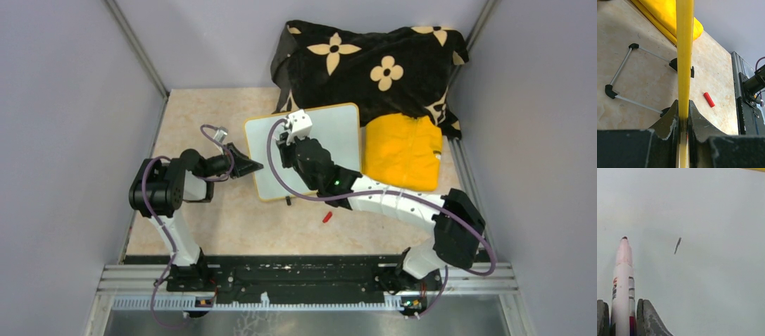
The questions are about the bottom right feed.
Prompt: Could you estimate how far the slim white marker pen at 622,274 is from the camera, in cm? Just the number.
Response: 16.4

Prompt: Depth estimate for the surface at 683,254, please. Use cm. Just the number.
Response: 22.6

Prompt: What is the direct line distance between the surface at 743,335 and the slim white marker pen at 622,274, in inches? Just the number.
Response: 4.1

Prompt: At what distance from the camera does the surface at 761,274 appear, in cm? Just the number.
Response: 21.9

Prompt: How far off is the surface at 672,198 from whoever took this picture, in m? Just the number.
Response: 0.215

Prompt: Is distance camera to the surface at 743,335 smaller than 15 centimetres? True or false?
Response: False.

